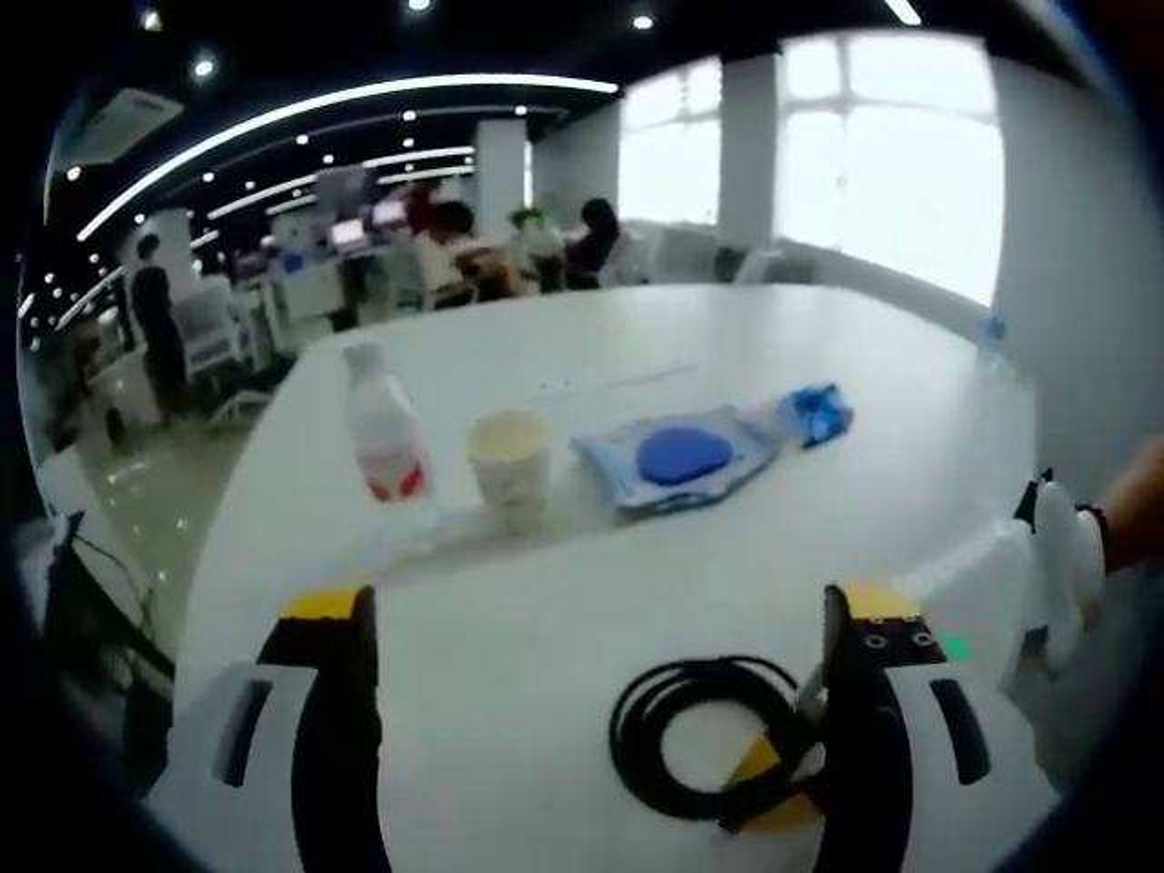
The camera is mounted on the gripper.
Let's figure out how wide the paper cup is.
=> roughly 5.7 cm
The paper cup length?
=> roughly 10.0 cm
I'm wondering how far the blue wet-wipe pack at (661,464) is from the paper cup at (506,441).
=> roughly 15.4 cm
